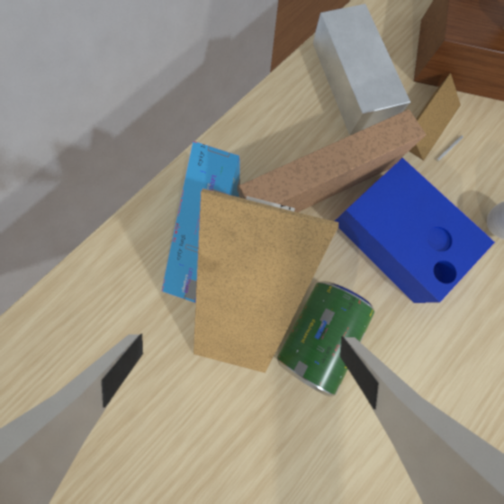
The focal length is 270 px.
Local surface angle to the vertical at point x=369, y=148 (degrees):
90 degrees
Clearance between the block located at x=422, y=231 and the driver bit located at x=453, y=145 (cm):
8 cm
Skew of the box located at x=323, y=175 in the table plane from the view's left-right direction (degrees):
27 degrees
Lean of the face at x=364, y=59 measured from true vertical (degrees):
90 degrees
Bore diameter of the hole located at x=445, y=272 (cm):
3 cm
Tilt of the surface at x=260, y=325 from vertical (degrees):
35 degrees
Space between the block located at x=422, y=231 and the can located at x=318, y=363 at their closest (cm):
6 cm
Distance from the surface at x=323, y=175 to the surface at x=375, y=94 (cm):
17 cm
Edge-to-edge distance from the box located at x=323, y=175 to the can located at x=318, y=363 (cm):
10 cm
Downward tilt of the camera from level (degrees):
78 degrees
